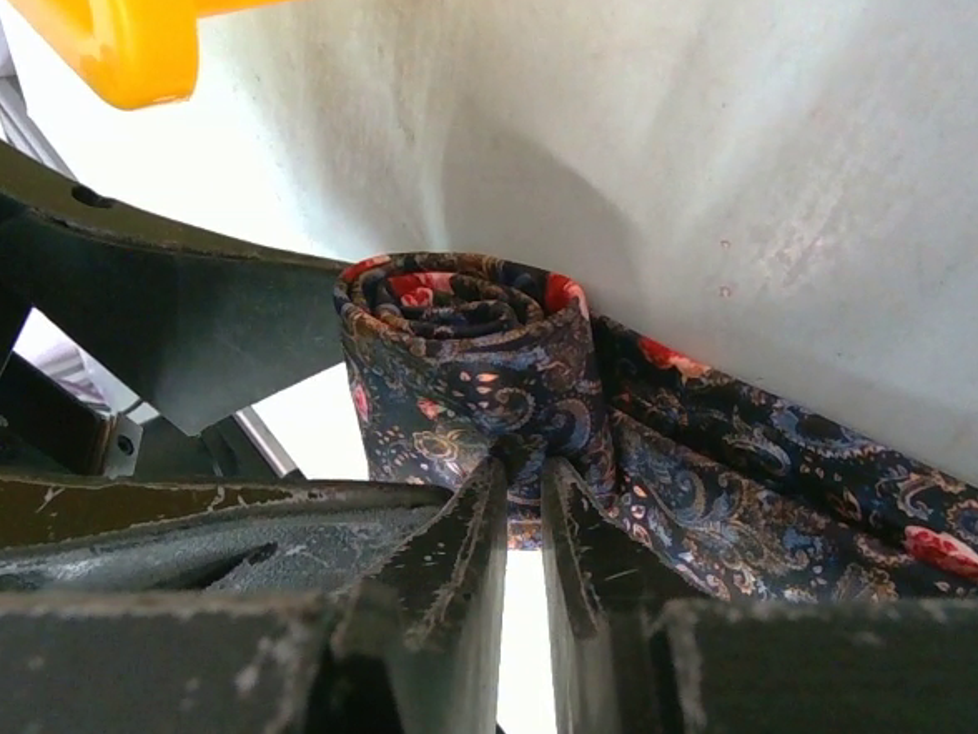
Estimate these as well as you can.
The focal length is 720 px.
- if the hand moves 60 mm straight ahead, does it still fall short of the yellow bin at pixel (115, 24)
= nope
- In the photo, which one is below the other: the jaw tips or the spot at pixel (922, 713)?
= the spot at pixel (922, 713)
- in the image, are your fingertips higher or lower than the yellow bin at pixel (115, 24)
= lower
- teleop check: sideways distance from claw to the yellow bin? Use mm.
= left 59
